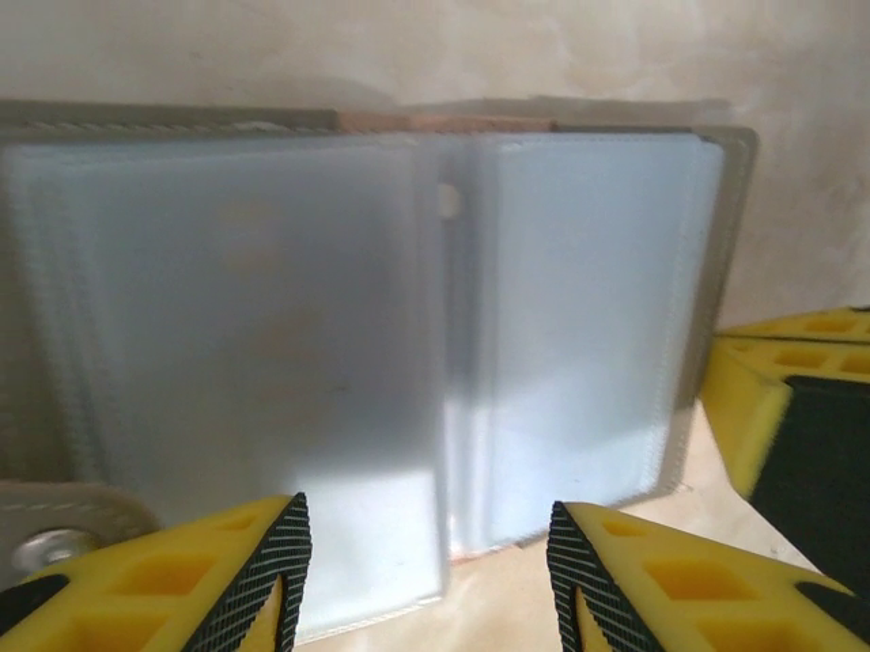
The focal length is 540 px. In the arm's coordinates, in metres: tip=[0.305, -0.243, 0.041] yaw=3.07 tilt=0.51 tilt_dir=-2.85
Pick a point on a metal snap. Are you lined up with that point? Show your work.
Metal snap: at (49, 546)
Spot straight below the gripper: (387, 473)
Offset right in the image ≈ -0.057 m
Offset up in the image ≈ 0.006 m (measured parallel to the ground, though from here the point appears below the landing spot)
Image right, in the arm's axes = (cos(yaw), sin(yaw)) = (cos(3.07), sin(3.07)) = (-0.997, 0.072)
Image up, in the arm's axes = (-sin(yaw), cos(yaw)) = (-0.072, -0.997)
Move = offset right × image right + offset up × image up = -0.057 × (-0.997, 0.072) + 0.006 × (-0.072, -0.997) = (0.056, -0.010) m
Target = tip + move = (0.305, -0.243) + (0.056, -0.010) = (0.361, -0.253) m
Length of the move = √(0.056² + (-0.010)²) = 0.057 m
Lined up (within 0.02 m)? 0.057 ≥ 0.02, so no
